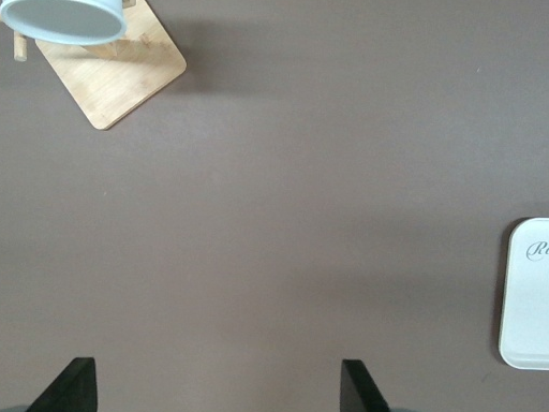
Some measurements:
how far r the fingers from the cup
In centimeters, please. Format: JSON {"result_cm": 28.6}
